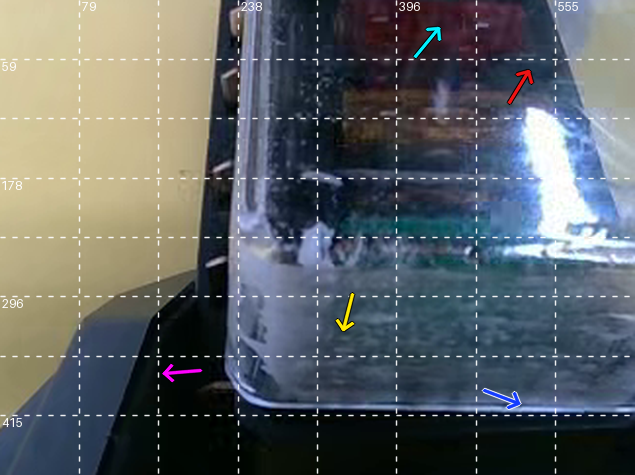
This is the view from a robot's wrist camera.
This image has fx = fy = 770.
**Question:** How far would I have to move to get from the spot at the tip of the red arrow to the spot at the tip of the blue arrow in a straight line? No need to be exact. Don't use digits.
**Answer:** three centimetres

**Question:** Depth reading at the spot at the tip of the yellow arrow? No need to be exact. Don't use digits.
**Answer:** six centimetres

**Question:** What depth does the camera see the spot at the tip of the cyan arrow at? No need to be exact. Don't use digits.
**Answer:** seven centimetres

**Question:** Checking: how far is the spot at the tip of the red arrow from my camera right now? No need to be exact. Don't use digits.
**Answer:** seven centimetres

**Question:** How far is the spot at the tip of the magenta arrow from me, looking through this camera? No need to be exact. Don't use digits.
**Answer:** seven centimetres

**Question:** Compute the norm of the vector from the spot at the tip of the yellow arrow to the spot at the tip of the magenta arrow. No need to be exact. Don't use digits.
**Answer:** two centimetres

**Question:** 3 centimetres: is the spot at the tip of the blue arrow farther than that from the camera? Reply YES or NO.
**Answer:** YES

